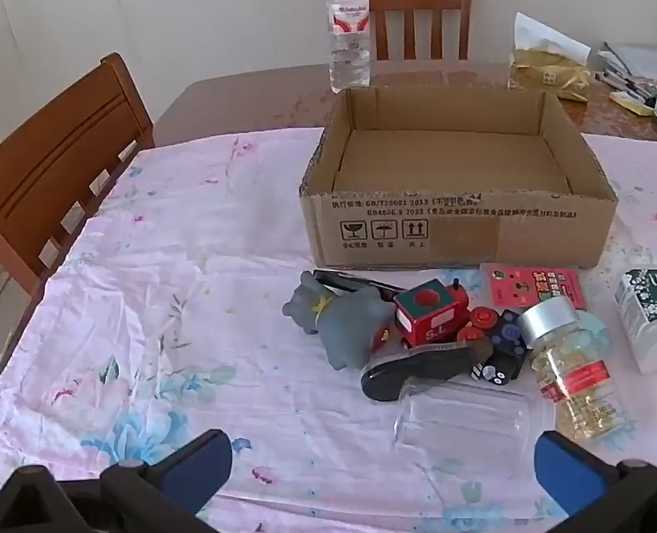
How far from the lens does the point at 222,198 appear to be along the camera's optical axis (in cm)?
49.6

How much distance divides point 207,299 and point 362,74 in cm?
45.2

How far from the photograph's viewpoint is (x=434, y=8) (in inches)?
47.52

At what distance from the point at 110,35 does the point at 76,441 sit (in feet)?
5.095

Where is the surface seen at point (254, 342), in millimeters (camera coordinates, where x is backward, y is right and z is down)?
(-349, -57, 57)

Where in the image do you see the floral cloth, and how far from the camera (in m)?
[153,254], 0.444 m

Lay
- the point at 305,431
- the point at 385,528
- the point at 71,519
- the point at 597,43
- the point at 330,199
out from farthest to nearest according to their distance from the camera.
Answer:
the point at 597,43
the point at 330,199
the point at 305,431
the point at 385,528
the point at 71,519

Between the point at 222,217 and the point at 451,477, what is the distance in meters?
0.334

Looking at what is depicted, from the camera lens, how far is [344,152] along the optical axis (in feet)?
1.686

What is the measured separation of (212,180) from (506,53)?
1.227 meters

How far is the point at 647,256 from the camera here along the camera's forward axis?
0.362 m

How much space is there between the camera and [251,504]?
0.825 feet

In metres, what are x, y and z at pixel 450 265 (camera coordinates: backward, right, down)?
(-0.376, 0.101, -0.001)

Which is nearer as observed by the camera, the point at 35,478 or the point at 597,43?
the point at 35,478

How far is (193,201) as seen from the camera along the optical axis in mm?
504

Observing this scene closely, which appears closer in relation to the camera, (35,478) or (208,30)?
(35,478)

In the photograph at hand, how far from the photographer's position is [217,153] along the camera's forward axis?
57.9cm

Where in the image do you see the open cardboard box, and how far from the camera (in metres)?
(458, 219), 0.343 metres

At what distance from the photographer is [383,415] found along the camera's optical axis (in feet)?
0.949
